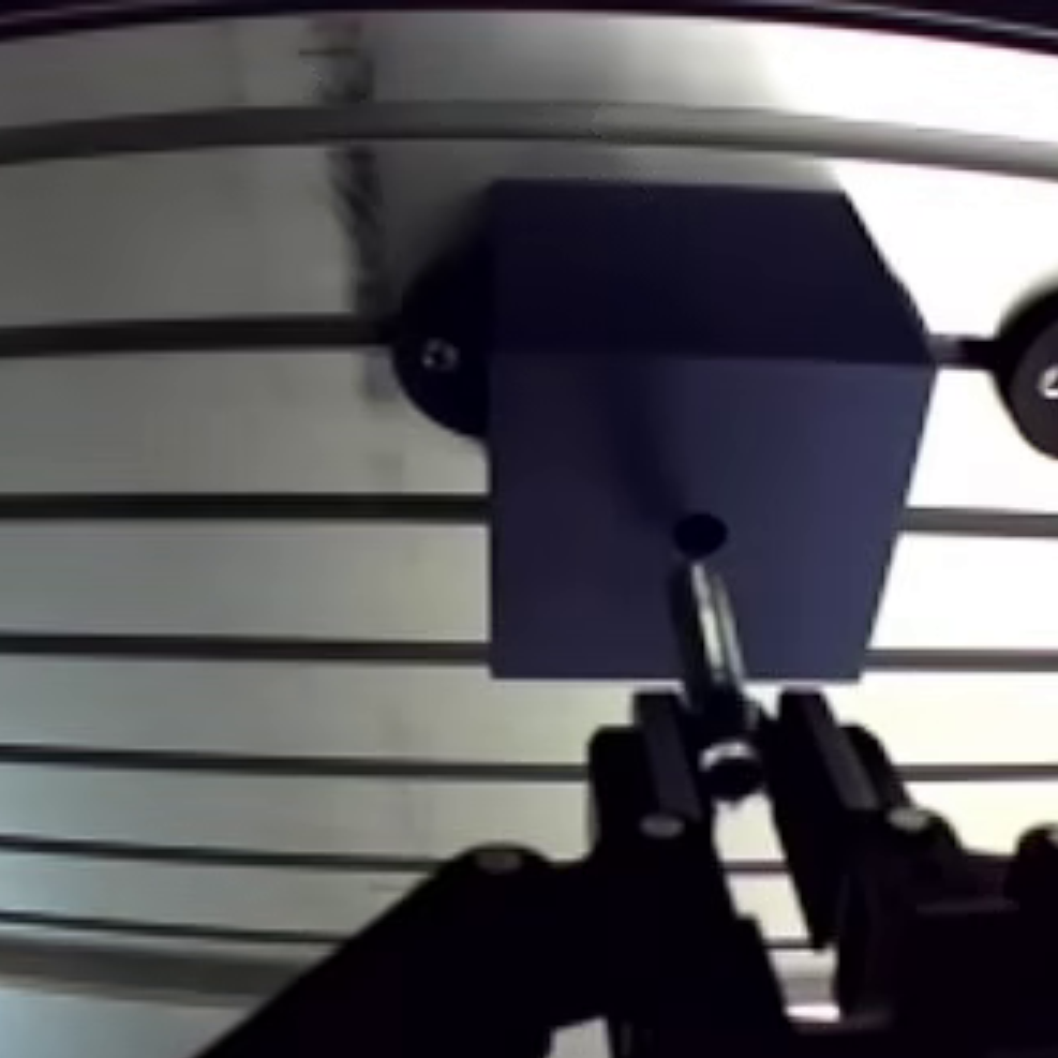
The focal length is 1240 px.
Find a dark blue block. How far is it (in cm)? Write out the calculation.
Location: (709, 358)
Edges: (490, 430), (921, 430)
Size in the image = 921 - 490 = 431 px
Physical size ≈ 7.3 cm
Depth = focal length · physical size / size in the image = 1240 · 7.3 / 431 = 21.0 cm
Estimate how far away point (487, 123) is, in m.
0.238
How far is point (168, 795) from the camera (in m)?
0.386
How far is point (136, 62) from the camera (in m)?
0.224
